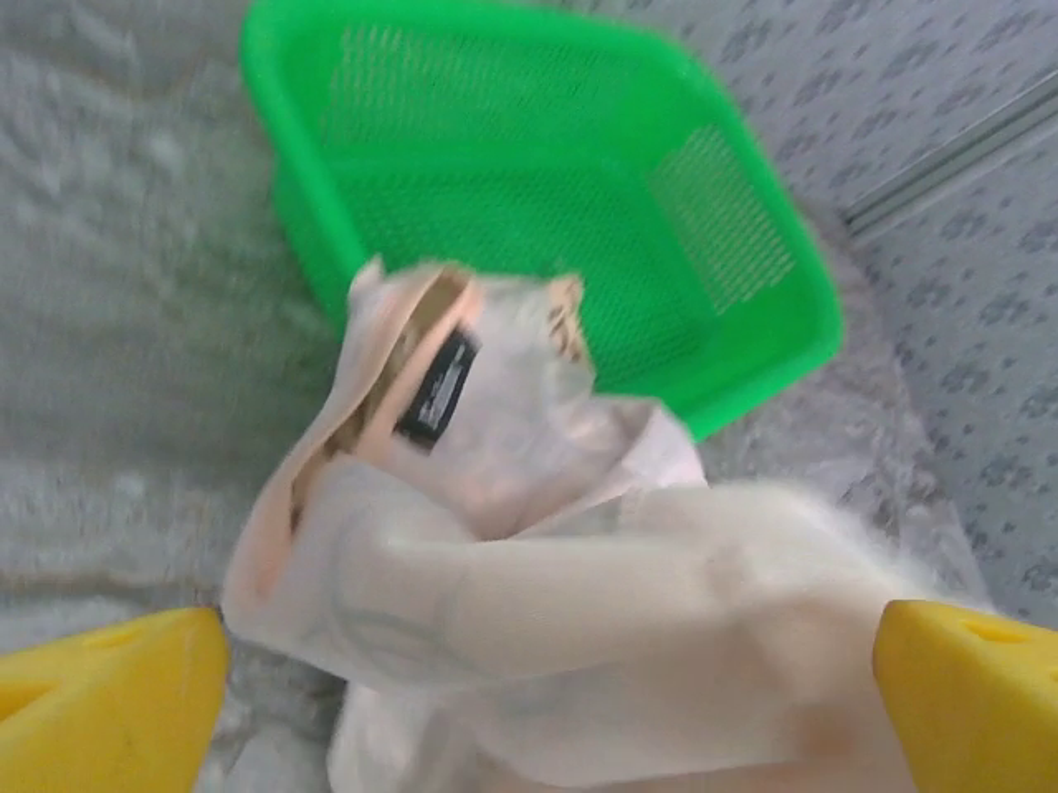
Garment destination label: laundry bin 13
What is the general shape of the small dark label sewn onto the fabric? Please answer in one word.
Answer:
Rectangular
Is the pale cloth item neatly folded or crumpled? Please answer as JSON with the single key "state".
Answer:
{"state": "crumpled"}
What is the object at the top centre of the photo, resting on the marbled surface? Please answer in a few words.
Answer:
A green plastic basket
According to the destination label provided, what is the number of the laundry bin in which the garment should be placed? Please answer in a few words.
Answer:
Laundry bin 13
